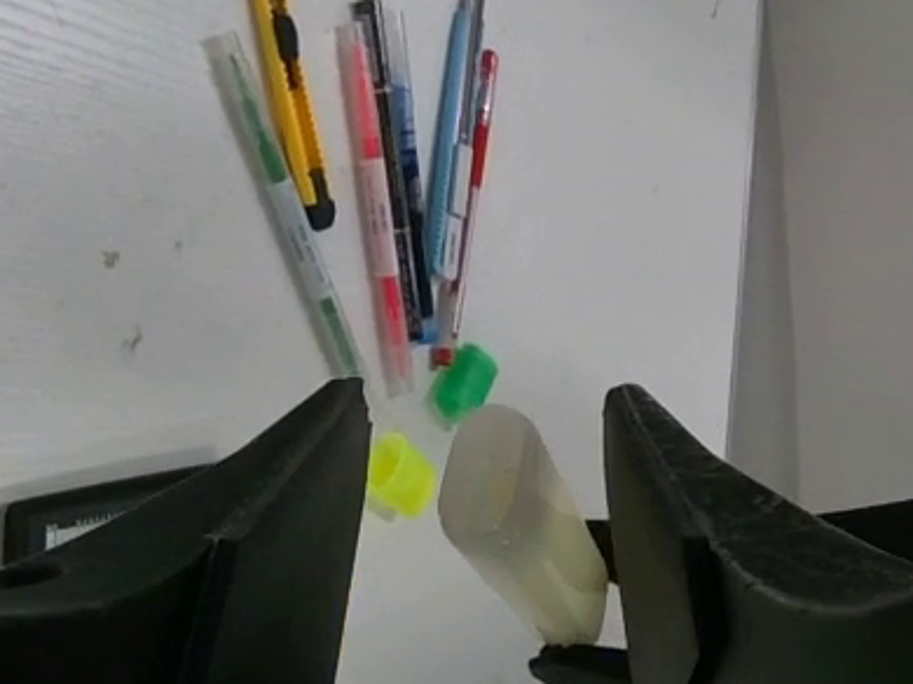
The left-right offset of the pink pen seen at (349, 38) with respect to the end effector is 2 inches left.
The left-right offset of the blue pen seen at (452, 169) with respect to the end effector is 1 inch left.
The left-right offset of the red pen seen at (452, 291) with respect to the end effector is 1 inch left.
The along-axis distance from the fingertips to the red pen seen at (452, 291) works out to 7 inches.
The gripper's remaining advance to be level with the blue pen seen at (452, 169) is 9 inches.
The green cap seen at (462, 385) sits 11 inches from the gripper's fingertips.
